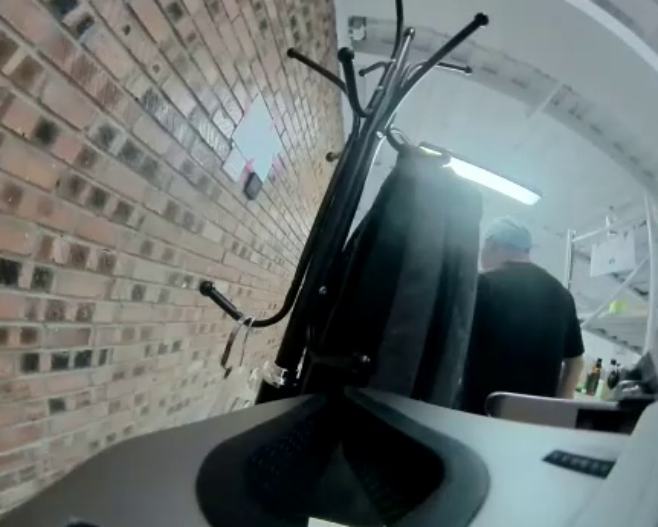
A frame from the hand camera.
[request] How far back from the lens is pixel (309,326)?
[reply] Maybe 26 cm.
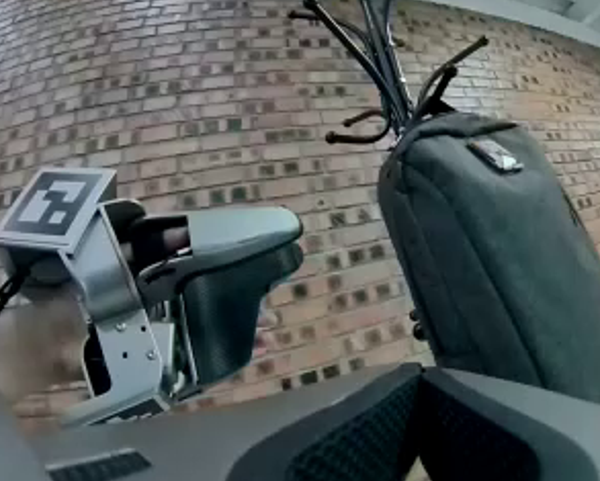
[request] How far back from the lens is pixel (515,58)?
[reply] Maybe 112 cm.
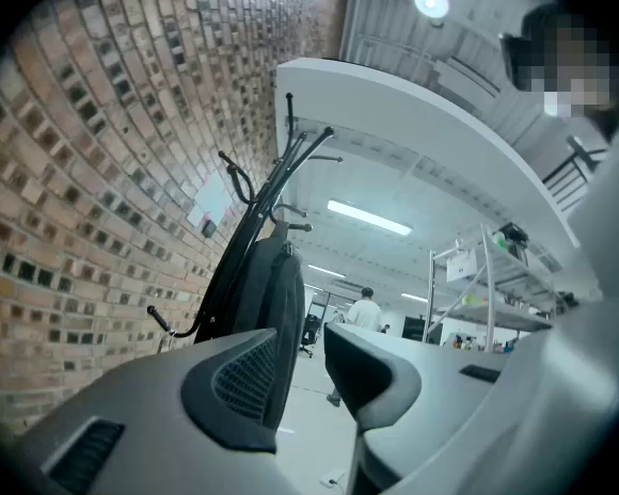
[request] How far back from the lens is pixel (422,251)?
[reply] Maybe 276 cm.
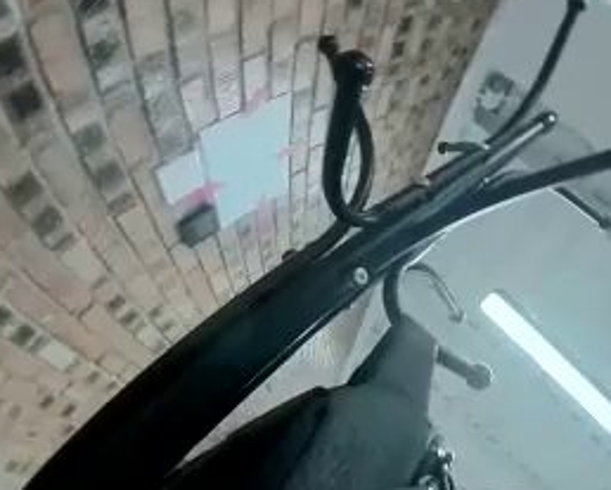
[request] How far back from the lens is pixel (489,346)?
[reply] Maybe 234 cm.
